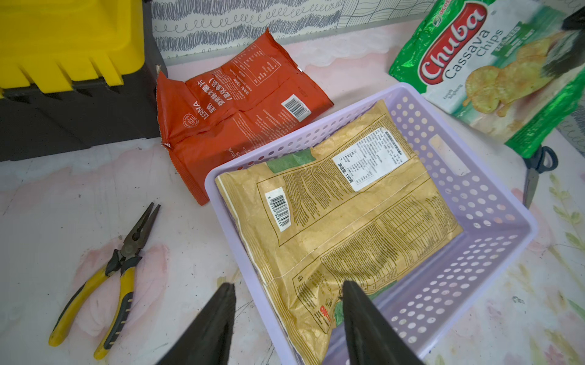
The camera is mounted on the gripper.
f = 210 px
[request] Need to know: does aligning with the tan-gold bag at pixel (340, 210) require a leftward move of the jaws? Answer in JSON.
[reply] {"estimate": false}
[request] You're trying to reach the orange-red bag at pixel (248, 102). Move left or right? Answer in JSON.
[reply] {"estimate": "left"}
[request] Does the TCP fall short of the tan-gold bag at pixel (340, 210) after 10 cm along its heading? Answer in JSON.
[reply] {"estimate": true}
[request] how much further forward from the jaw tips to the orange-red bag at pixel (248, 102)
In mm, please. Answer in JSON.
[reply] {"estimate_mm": 319}
